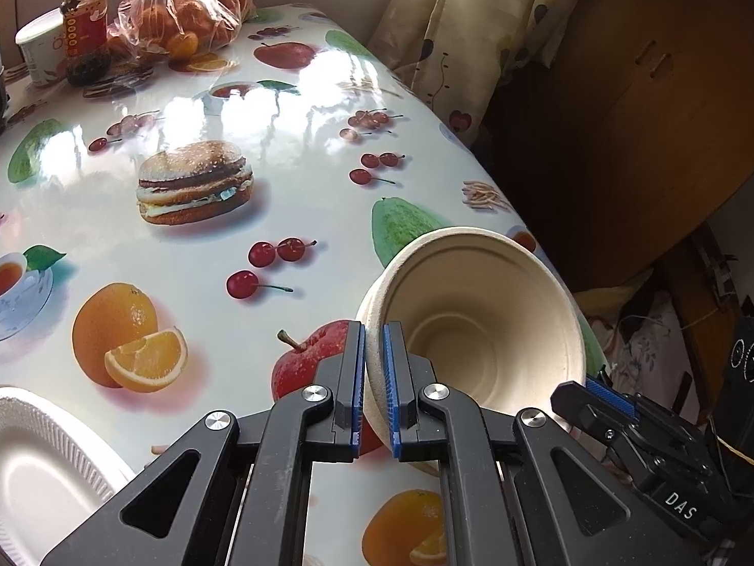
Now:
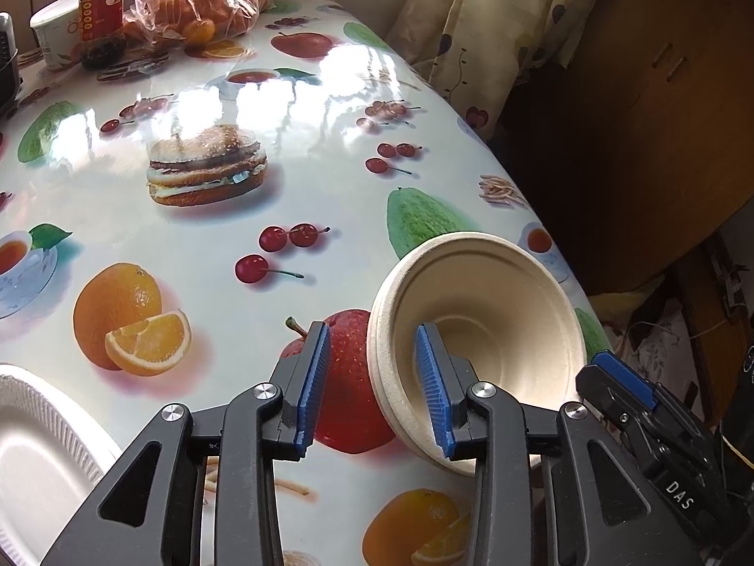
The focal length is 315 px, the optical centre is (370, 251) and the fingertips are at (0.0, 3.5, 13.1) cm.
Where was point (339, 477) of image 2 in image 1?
[335, 480]
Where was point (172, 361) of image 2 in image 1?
[170, 377]
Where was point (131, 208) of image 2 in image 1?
[122, 228]
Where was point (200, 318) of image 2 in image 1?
[195, 334]
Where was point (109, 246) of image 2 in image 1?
[104, 267]
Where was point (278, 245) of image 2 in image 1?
[266, 260]
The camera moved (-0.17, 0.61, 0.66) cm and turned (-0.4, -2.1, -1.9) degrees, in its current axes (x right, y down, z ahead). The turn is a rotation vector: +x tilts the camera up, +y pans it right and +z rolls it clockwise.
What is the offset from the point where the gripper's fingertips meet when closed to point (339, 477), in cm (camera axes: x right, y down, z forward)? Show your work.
In image 1: (335, 480)
Lens distortion: too large to triangulate
Depth by eye ≈ 13.6 cm
Right of the camera ≈ -1.7 cm
Down from the camera ≈ 12.1 cm
Offset = (right, down, depth) - fingertips = (-1.7, 12.1, 13.6) - (0.0, 3.5, 13.1) = (-1.7, 8.6, 0.5) cm
Between the fingers? no
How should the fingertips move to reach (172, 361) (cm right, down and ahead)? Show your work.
In image 1: (170, 377)
Lens distortion: too large to triangulate
Depth by eye ≈ 13.6 cm
Right of the camera ≈ -10.6 cm
Down from the camera ≈ 5.9 cm
Offset = (right, down, depth) - fingertips = (-10.6, 5.9, 13.6) - (0.0, 3.5, 13.1) = (-10.6, 2.4, 0.5) cm
Between the fingers? no
